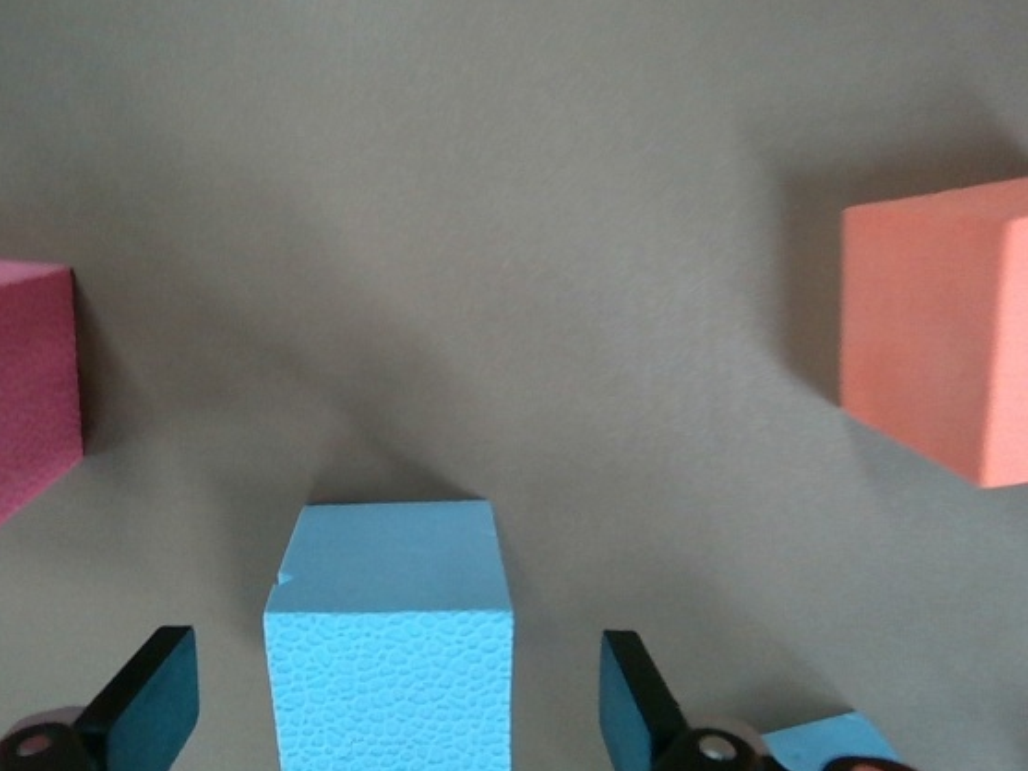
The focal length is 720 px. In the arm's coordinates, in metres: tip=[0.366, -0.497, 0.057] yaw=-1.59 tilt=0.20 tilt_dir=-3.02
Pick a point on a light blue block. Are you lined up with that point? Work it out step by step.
Light blue block: at (803, 749)
Where the gripper would land: (398, 673)
Gap right in the image ≈ 0.135 m
Gap up in the image ≈ -0.079 m
Image right, in the arm's axes = (cos(yaw), sin(yaw)) = (cos(-1.59), sin(-1.59)) = (-0.019, -1.000)
Image up, in the arm's axes = (-sin(yaw), cos(yaw)) = (1.000, -0.019)
Move = gap right * image right + gap up * image up = 0.135 * (-0.019, -1.000) + (-0.079) * (1.000, -0.019) = (-0.082, -0.133) m
New position = tip + move = (0.366, -0.497) + (-0.082, -0.133) = (0.284, -0.630) m
Length of the move = sqrt((-0.082)^2 + (-0.133)^2) = 0.156 m
Lined up (within 0.02 m)? 0.156 >= 0.02, so no
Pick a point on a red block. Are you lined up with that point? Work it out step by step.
Red block: at (936, 264)
Where the gripper would land: (398, 673)
Gap right in the image ≈ 0.129 m
Gap up in the image ≈ 0.088 m
Image right, in the arm's axes = (cos(yaw), sin(yaw)) = (cos(-1.59), sin(-1.59)) = (-0.019, -1.000)
Image up, in the arm's axes = (-sin(yaw), cos(yaw)) = (1.000, -0.019)
Move = gap right * image right + gap up * image up = 0.129 * (-0.019, -1.000) + 0.088 * (1.000, -0.019) = (0.086, -0.131) m
New position = tip + move = (0.366, -0.497) + (0.086, -0.131) = (0.452, -0.628) m
Length of the move = sqrt(0.086^2 + (-0.131)^2) = 0.157 m
Lined up (within 0.02 m)? 0.157 >= 0.02, so no
